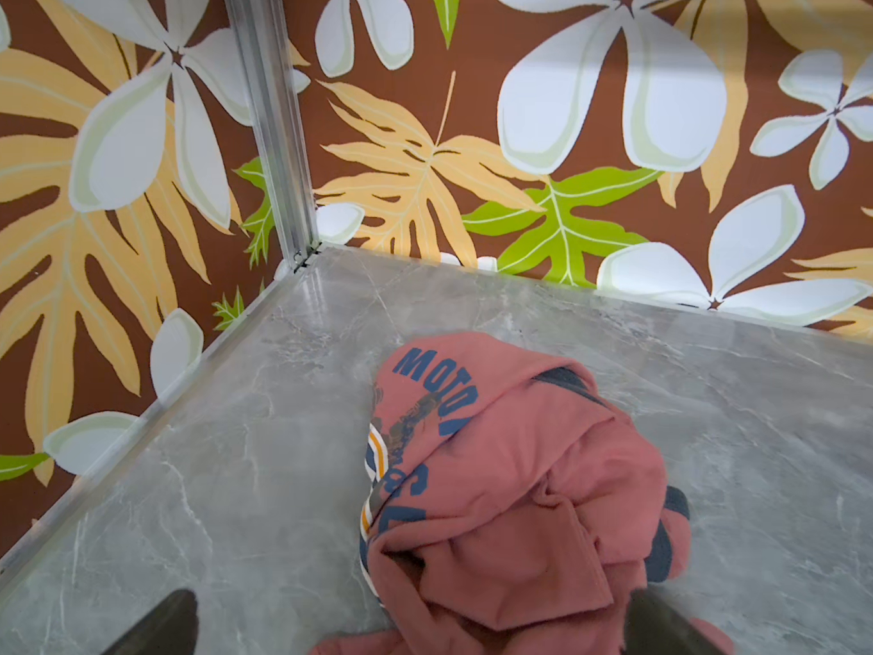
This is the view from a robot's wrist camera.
- How far away from the fingertips is the big red cloth seen at (516, 517), in inches?
- Around 5.8 in
